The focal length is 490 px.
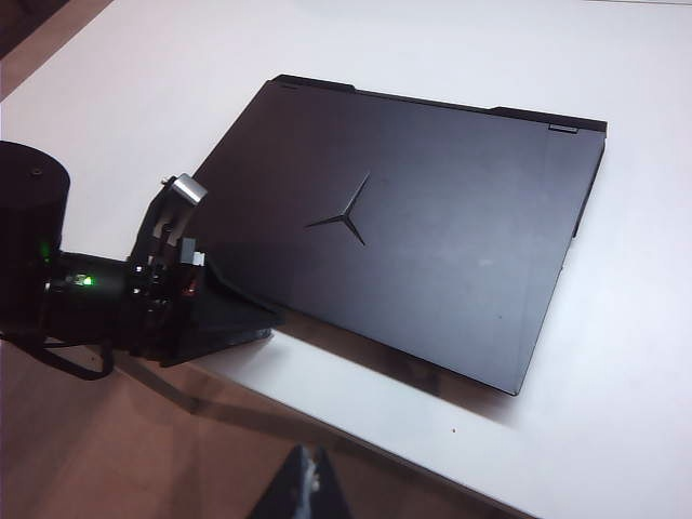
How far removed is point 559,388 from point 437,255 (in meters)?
0.13

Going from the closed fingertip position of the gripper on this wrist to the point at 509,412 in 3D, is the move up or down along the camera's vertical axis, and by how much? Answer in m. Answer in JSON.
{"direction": "down", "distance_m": 0.068}

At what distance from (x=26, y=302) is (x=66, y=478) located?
1.15m

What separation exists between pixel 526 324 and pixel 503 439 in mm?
78

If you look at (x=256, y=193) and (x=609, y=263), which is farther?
(x=256, y=193)

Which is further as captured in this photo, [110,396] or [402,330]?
[110,396]

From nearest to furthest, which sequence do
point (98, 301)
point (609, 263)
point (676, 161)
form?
point (98, 301), point (609, 263), point (676, 161)

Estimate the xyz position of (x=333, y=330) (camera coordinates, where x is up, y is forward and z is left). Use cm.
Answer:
(-5.9, 40.1, 1.5)

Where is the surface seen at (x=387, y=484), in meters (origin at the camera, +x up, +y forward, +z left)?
(-0.473, 1.029, -0.074)

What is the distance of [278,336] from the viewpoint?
0.41 m

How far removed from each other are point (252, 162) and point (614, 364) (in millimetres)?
367

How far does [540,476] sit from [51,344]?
0.32m

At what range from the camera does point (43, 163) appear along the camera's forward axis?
28.1 cm

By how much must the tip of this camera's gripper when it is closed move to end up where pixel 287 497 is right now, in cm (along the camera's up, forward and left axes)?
(-0.3, -1.3, 0.2)

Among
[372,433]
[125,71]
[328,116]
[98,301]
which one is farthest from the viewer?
[125,71]

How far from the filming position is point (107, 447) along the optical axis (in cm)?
121.4

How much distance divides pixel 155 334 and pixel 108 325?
0.100ft

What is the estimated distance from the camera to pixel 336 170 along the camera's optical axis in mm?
467

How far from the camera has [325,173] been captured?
468mm

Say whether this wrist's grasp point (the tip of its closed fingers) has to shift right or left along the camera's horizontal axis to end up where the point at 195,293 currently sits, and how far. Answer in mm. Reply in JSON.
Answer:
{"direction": "left", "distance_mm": 93}

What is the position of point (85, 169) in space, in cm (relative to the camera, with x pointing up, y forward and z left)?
(10.7, 59.3, 31.9)

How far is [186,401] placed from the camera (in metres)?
1.23

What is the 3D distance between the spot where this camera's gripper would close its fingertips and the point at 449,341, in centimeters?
26.4

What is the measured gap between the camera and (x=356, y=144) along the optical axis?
47.9 cm

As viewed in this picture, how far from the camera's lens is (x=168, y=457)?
3.828 ft

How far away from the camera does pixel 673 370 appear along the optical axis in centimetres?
32.9

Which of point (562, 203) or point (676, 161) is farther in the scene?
point (676, 161)
